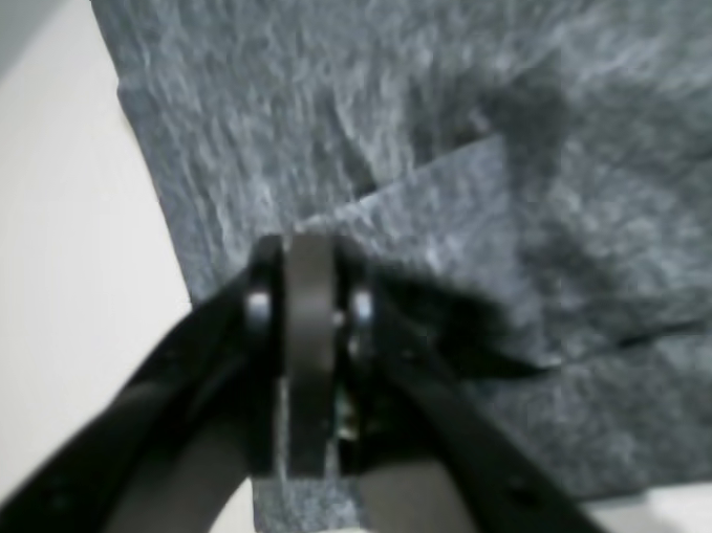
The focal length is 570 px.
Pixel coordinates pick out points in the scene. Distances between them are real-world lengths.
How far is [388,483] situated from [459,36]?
0.140m

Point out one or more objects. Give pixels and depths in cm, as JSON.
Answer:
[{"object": "t-shirt", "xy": [418, 207], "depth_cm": 18.1}]

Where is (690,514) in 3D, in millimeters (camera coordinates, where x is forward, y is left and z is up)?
(147, -84, -63)

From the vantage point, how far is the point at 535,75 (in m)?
0.170

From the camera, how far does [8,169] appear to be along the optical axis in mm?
296

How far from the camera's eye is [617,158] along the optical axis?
0.159m

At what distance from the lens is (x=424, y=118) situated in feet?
0.606

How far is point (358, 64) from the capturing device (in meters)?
0.197

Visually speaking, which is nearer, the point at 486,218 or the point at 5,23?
the point at 486,218

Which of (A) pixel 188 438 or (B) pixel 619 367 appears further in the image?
(B) pixel 619 367

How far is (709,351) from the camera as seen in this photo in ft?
0.482

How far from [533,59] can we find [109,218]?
187 millimetres

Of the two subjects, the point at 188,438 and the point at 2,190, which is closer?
the point at 188,438

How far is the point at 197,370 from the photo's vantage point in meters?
0.084

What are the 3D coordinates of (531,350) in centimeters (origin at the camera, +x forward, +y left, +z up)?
(16.6, -4.9, -2.4)

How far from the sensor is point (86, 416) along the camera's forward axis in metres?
0.263

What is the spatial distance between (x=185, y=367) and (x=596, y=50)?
13.9 cm

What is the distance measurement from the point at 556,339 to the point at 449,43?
9.4cm
